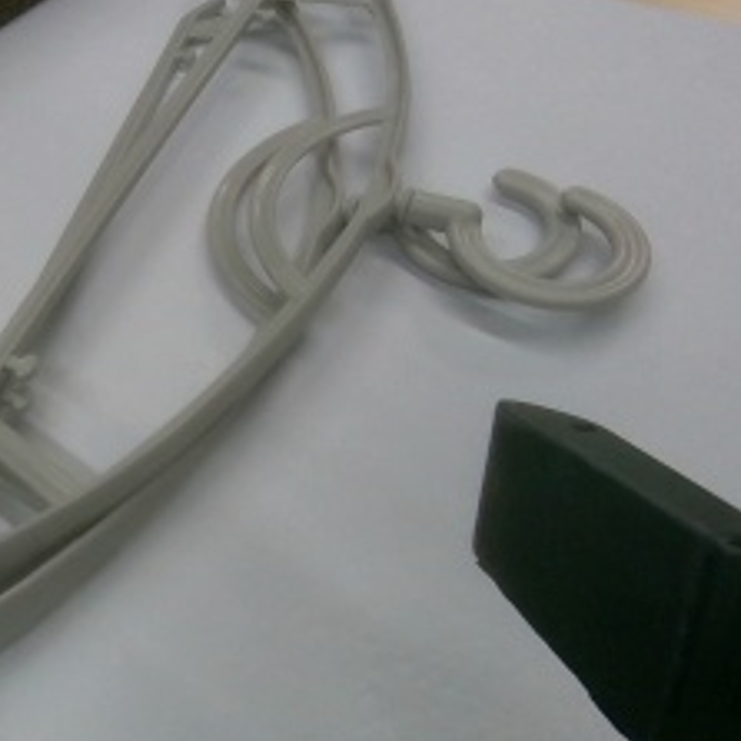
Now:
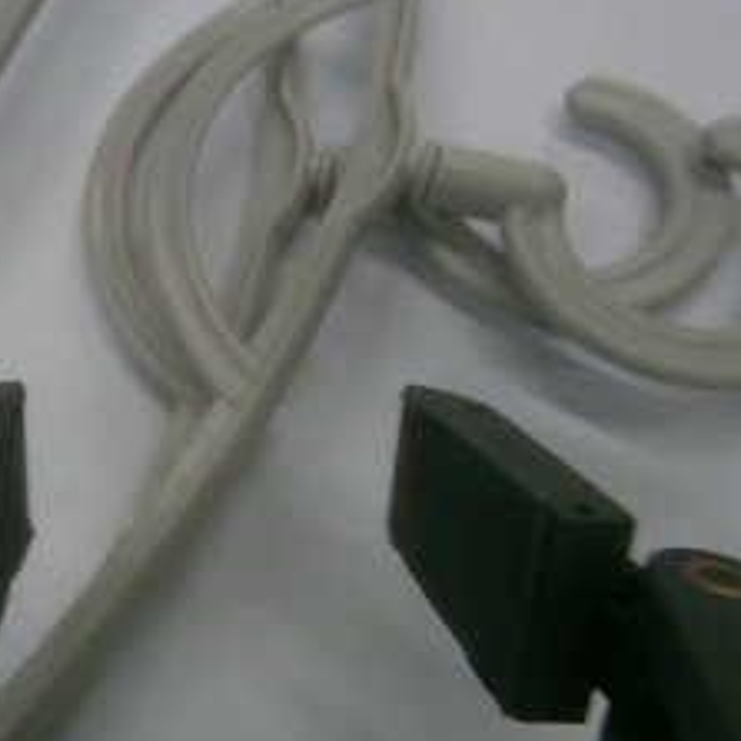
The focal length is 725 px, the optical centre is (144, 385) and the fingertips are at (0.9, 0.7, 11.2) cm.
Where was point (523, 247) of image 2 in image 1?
[458, 241]
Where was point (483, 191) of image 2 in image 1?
[437, 212]
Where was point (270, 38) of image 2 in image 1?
[319, 137]
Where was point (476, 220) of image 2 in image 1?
[434, 231]
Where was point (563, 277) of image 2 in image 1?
[481, 256]
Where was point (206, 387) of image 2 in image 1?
[280, 299]
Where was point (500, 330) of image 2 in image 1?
[451, 294]
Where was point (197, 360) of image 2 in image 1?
[276, 289]
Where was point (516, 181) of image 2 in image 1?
[455, 208]
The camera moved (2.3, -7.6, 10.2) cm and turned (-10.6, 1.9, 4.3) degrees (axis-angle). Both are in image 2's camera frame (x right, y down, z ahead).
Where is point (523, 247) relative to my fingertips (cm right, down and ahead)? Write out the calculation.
In image 1: (458, 241)
Lens distortion: small
Without the rotation = (458, 241) rotated by (10.6, -1.9, -4.3) degrees = (430, 74)
Shift in y = 74 - 247 = -173 px
Pixels from centre = 74 - 385 = -311 px
Depth = (focal length * move down - pixels from centre * move ahead) / shift = (725 * (-7.6) - (-311) * 10.2) / (-173) = (-5510 - (-3172.2)) / (-173) = -2337.8 / (-173) = 13.5 cm
Right of the camera = (x - centre x) * depth / focal length = (523 - 144) * 13.5 / 725 = 7.1 cm
Down from the camera = (y - centre y) * depth / focal length = (247 - 385) * 13.5 / 725 = -2.6 cm
From the fingertips = (right, down, depth) - fingertips = (7.1, -2.6, 13.5) - (0.9, 0.7, 11.2) = (6.2, -3.3, 2.3) cm
If I closed now, would that point be between the fingertips? no
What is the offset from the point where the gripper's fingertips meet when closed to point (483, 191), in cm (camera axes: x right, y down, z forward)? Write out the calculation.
In image 1: (437, 212)
Lens distortion: small
Without the rotation = (437, 212) rotated by (10.6, -1.9, -4.3) degrees = (408, 43)
Shift in y = 43 - 191 = -148 px
Pixels from centre = 43 - 385 = -342 px
Depth = (focal length * move down - pixels from centre * move ahead) / shift = (725 * (-7.6) - (-342) * 10.2) / (-148) = (-5510 - (-3488.4)) / (-148) = -2021.6 / (-148) = 13.7 cm
Right of the camera = (x - centre x) * depth / focal length = (483 - 144) * 13.7 / 725 = 6.4 cm
Down from the camera = (y - centre y) * depth / focal length = (191 - 385) * 13.7 / 725 = -3.7 cm
From the fingertips = (right, down, depth) - fingertips = (6.4, -3.7, 13.7) - (0.9, 0.7, 11.2) = (5.5, -4.4, 2.5) cm
If I closed now, would that point be between the fingertips? no
